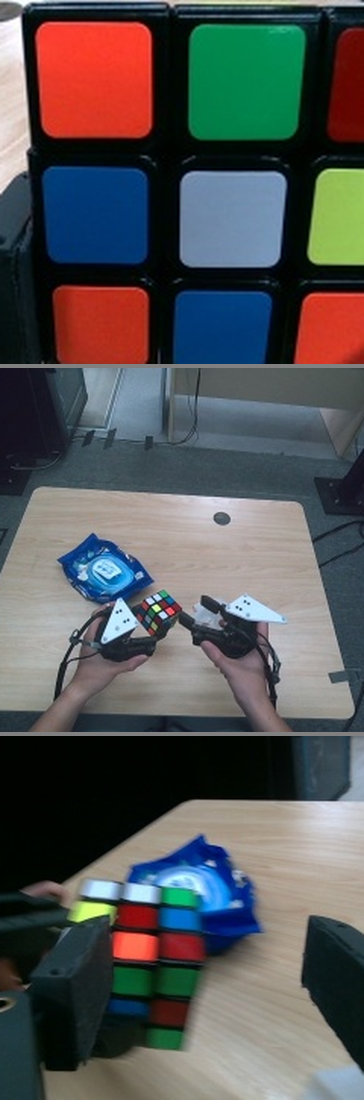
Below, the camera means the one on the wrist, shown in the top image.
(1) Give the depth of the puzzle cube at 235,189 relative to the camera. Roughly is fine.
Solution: 0.07 m
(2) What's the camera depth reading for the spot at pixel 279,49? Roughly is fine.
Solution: 0.07 m
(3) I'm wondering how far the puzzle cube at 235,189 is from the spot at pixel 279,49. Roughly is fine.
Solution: 0.02 m
